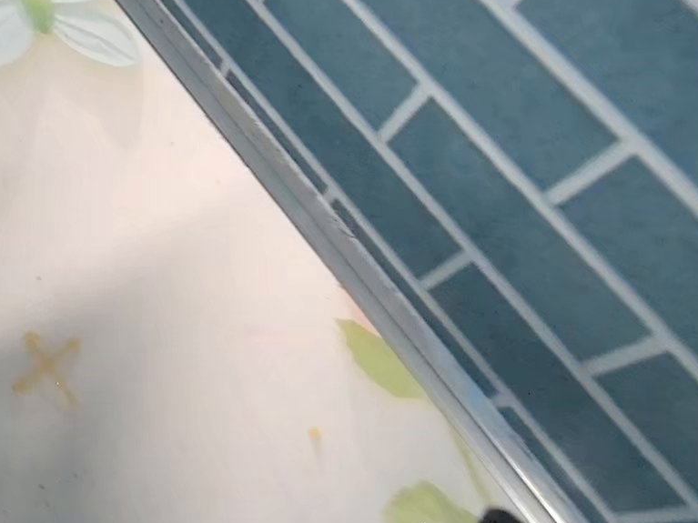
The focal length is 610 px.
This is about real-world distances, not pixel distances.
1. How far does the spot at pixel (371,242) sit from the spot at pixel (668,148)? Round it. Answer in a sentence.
The estimated distance from the spot at pixel (371,242) to the spot at pixel (668,148) is 0.14 m.
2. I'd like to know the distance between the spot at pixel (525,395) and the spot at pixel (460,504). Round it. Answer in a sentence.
The real-world distance between the spot at pixel (525,395) and the spot at pixel (460,504) is approximately 0.09 m.
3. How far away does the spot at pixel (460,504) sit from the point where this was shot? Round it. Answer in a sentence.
The spot at pixel (460,504) sits 0.26 m from the camera.
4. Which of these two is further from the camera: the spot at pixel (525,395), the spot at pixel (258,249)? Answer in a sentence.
Between the spot at pixel (525,395) and the spot at pixel (258,249), the object deeper in the scene is the spot at pixel (525,395).
